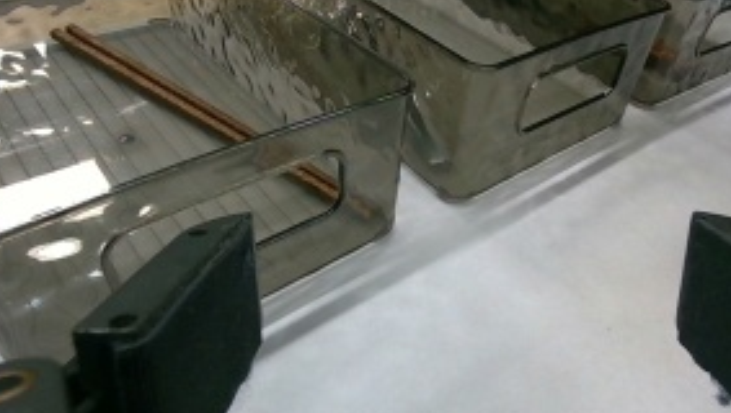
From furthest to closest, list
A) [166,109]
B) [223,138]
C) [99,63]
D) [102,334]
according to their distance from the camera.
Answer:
[99,63]
[166,109]
[223,138]
[102,334]

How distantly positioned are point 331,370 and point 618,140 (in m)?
0.228

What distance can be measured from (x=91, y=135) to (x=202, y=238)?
0.798 feet

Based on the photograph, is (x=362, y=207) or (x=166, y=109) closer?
(x=362, y=207)

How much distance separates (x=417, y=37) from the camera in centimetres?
24.2

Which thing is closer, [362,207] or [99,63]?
[362,207]

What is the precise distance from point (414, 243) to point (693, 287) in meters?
0.170

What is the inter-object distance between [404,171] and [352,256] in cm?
6.6

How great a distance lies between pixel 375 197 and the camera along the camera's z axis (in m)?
0.235

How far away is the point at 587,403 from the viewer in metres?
0.197

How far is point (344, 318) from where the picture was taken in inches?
8.78

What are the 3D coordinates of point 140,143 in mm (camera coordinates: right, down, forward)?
(-113, -32, 299)

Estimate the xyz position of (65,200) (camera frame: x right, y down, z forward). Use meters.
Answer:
(-0.133, -0.003, 0.266)

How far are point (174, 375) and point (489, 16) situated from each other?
39.5 cm

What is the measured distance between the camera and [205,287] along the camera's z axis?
80mm

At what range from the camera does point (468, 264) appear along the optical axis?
0.810 ft

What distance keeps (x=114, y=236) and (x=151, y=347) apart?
0.113 meters

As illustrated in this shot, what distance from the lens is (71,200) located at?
266 millimetres

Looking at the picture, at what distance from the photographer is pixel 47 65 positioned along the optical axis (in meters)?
0.352

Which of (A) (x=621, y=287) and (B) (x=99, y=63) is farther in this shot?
(B) (x=99, y=63)

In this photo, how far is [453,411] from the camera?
0.195m

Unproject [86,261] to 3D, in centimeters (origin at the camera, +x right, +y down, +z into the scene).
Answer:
(-7.8, 1.6, 16.7)

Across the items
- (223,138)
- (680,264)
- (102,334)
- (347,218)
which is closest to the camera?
(102,334)
